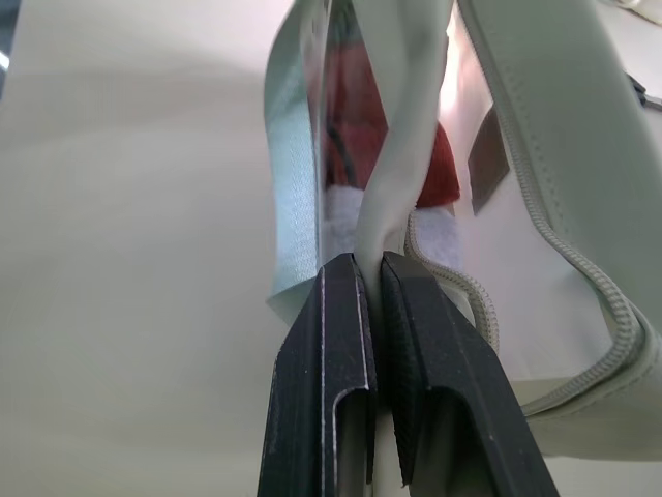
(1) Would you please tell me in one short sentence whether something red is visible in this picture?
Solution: Yes, something red is visible.
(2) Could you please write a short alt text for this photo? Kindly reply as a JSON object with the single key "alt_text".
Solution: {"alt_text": "A dark gripper pinching the edge of an open, pale zippered pouch with red and light-coloured items inside"}
(3) What margin of depth does pixel <537, 164> have over pixel <484, 355>? Answer in a sentence.
Solution: Compared with pixel <484, 355>, pixel <537, 164> is farther from the lens by 4.6 centimetres.
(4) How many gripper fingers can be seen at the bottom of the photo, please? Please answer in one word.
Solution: Two
(5) How far is pixel <417, 150> to the zipper teeth at pixel <592, 272>? Answer in a sentence.
Solution: The 3D distance between pixel <417, 150> and the zipper teeth at pixel <592, 272> comes to 4.5 centimetres.
